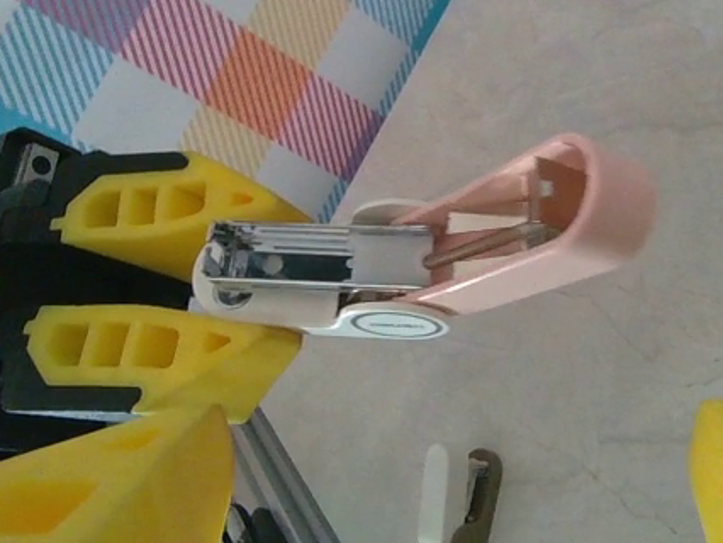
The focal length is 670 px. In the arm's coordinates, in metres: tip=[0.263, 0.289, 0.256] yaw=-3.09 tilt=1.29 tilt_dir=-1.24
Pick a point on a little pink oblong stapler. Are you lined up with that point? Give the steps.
Little pink oblong stapler: at (566, 212)
Spot straight below the gripper: below the image
Gap right in the image ≈ 0.013 m
Gap up in the image ≈ 0.042 m
Image right, in the arm's axes = (cos(yaw), sin(yaw)) = (cos(-3.09), sin(-3.09)) = (-0.999, -0.052)
Image up, in the arm's axes = (-sin(yaw), cos(yaw)) = (0.052, -0.999)
Move = gap right · image right + gap up · image up = 0.013 · (-0.999, -0.052) + 0.042 · (0.052, -0.999) = (-0.011, -0.043) m
Goal = tip + move = (0.263, 0.289) + (-0.011, -0.043) = (0.252, 0.246) m
Distance to move = √((-0.011)² + (-0.043)²) = 0.044 m
Lined up (within 0.02 m)? 0.044 ≥ 0.02, so no
